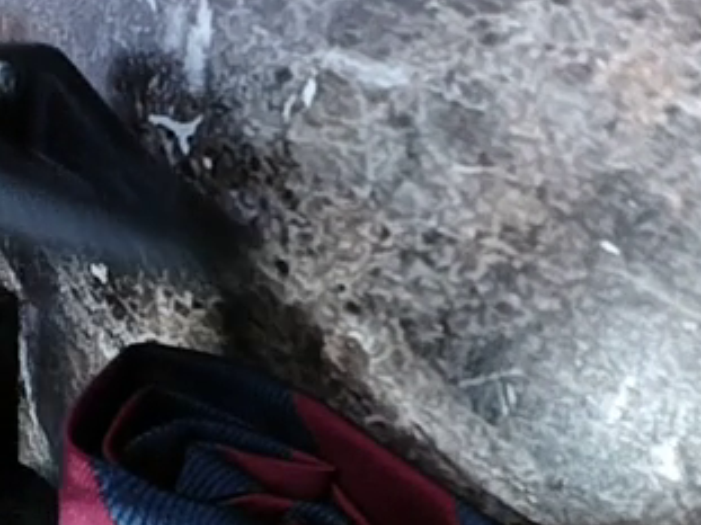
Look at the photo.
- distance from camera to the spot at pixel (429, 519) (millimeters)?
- around 92 mm
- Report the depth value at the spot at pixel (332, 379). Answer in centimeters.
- around 11.1 cm
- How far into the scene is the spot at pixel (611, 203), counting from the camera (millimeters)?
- around 77 mm
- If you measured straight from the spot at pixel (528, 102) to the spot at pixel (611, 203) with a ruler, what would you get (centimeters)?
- around 1.5 cm
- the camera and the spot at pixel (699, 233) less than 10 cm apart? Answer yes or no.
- yes
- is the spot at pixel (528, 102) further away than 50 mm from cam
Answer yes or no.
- yes
